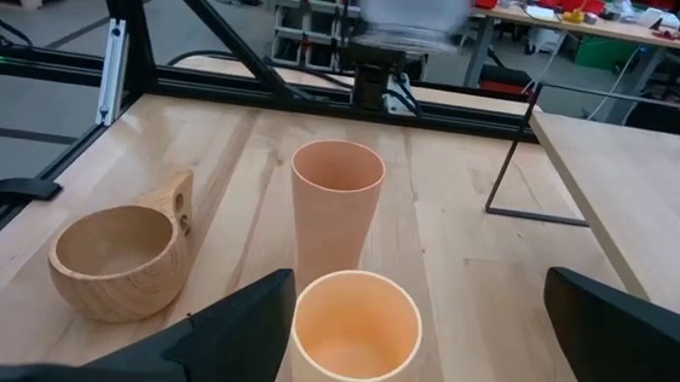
(1) If the robot clears objects from right to left in the image, which does it pick first, the wooden cup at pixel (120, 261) or the orange handled mug?
Solution: the orange handled mug
(2) In the picture, if the orange handled mug slid a little to the right, would the sideways gap between the orange handled mug and the handle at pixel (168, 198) widen?
Solution: yes
(3) Say the handle is blown leftward. Does it drift toward the edge or the middle of the image?
Solution: the edge
(4) Is the pixel column number of the wooden cup higher than that of the image's centre column?
Solution: no
